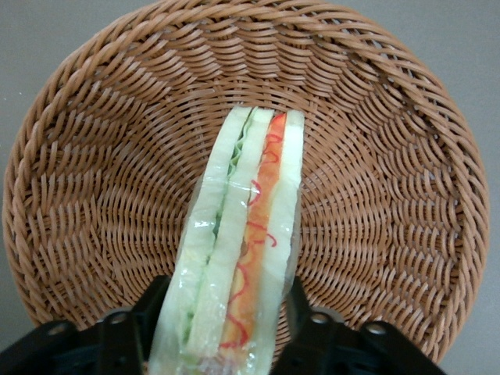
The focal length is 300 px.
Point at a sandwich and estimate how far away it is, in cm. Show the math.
Location: (250, 219)
Edge pixels: (183, 232), (294, 260)
Apparent size = √((294 − 183)² + (260 − 232)²) = 114 px
True size ≈ 5.3 cm
Depth = focal length × true size / apparent size = 300 × 5.3 / 114 = 13.9 cm
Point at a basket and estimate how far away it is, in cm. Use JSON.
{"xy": [94, 155], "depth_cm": 20.8}
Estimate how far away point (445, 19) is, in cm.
20.4
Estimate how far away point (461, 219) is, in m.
0.177
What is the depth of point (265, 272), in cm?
13.4
